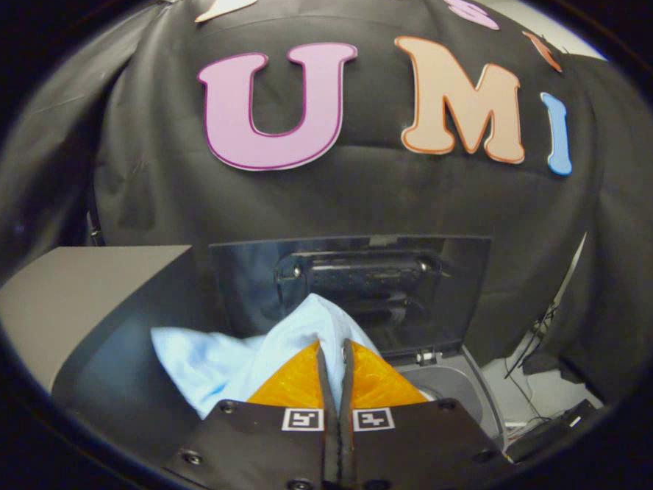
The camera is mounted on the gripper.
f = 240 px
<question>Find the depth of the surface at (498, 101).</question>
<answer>About 321 mm.</answer>
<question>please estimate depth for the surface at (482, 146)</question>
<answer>It's roughly 376 mm from the lens.</answer>
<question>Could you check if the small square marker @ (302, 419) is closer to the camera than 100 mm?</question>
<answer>Yes</answer>
